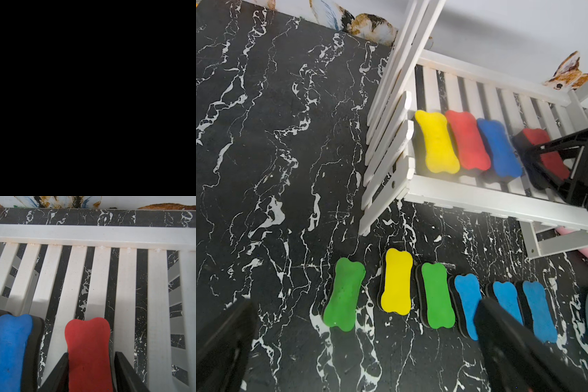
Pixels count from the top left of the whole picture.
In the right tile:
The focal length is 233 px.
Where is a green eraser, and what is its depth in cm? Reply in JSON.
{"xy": [343, 295], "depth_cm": 27.2}
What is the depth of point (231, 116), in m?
0.36
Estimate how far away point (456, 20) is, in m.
0.51
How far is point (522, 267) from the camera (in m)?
0.37
